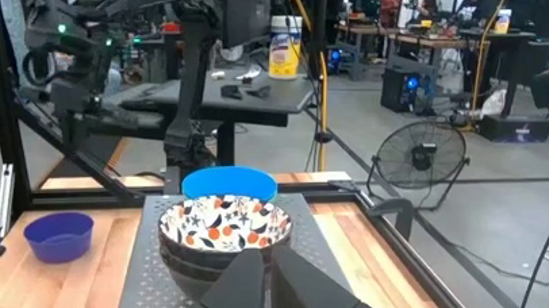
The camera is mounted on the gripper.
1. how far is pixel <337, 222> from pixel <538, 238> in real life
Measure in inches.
approx. 90.7 inches
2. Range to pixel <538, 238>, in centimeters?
approx. 269.6 centimeters
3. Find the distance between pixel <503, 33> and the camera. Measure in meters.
approx. 4.633 meters
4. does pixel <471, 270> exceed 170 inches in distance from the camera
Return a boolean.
false
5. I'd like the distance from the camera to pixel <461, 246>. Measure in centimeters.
approx. 255.8 centimeters
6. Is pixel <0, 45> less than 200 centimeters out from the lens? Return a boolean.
true
